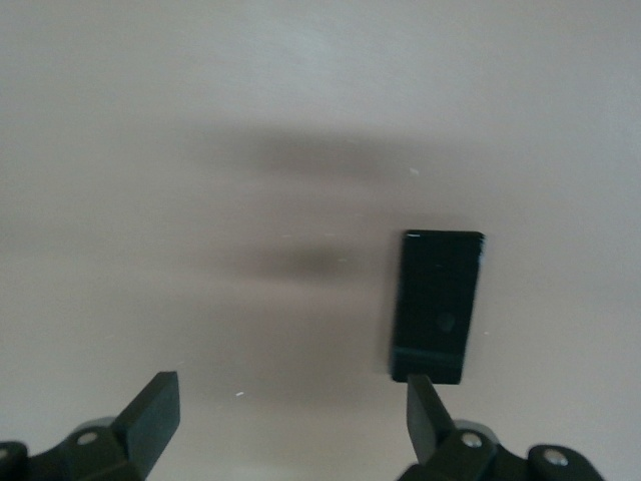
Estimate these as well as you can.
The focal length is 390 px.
Input: What distance is the surface at (205, 120) from the camera at? (in cm) Round it. Say it as you would aloud.
Output: Thirty-one centimetres.
Input: What distance is the surface at (61, 445) from the camera at? (in cm) Round it. Say it as you would aloud.
Output: Ten centimetres.
Input: What distance is the surface at (1, 343) from the camera at? (in cm) Round it. Say it as you would aloud.
Output: Thirty-eight centimetres.
Input: What distance is the surface at (76, 162) from the camera at? (in cm) Round it. Say it as you would aloud.
Output: Thirty-two centimetres.
